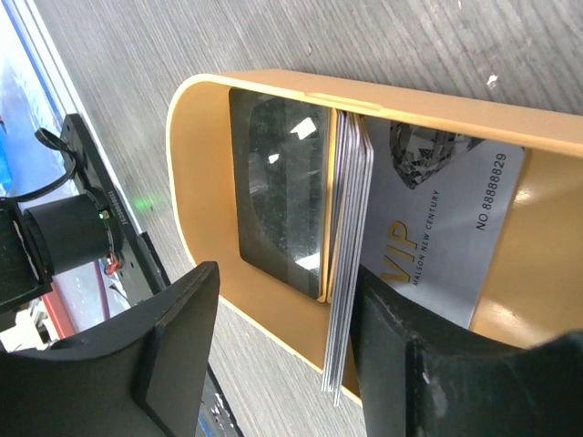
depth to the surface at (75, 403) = 5.3 centimetres
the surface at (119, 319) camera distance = 9.0 centimetres
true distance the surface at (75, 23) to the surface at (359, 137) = 29.3 centimetres
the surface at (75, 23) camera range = 30.6 centimetres
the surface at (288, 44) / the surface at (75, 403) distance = 15.1 centimetres
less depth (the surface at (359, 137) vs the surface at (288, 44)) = The surface at (359, 137)
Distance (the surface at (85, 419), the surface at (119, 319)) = 3.5 centimetres
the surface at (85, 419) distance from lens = 5.6 centimetres
